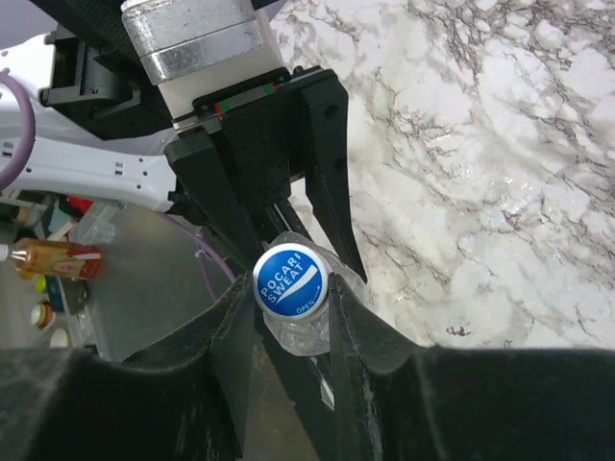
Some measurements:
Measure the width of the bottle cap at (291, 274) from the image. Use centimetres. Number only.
2.6
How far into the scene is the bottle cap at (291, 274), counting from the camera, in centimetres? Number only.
13.5
